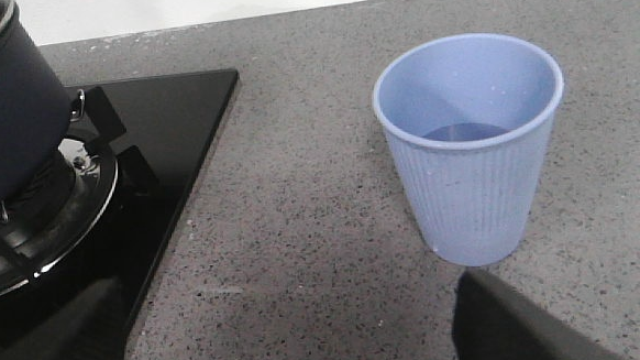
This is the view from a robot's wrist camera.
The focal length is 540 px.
i need the depth for the pot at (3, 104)
(in millimetres) Tell me briefly.
About 323 mm.
After a 100 mm push forward along its pointing axis, is the end effector still shy of the pale-blue ribbed cup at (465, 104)?
Yes
Report the horizontal and vertical correction that brings the gripper in line with the pale-blue ribbed cup. (in millimetres) Tell me briefly.
Shift it 96 mm to the right and 0 mm up.
With respect to the gripper, is the pot located on the left or on the right? Tell me briefly.
Left, I think.
